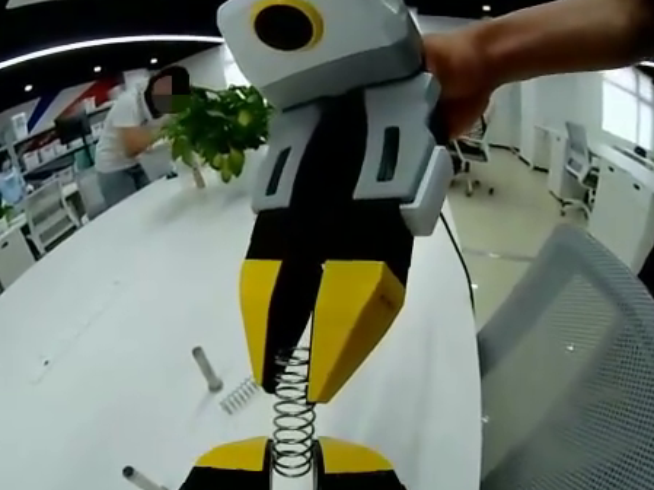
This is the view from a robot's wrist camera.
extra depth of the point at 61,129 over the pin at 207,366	93 in
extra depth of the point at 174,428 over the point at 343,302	6 in
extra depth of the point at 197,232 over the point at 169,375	14 in
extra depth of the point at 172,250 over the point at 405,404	13 in
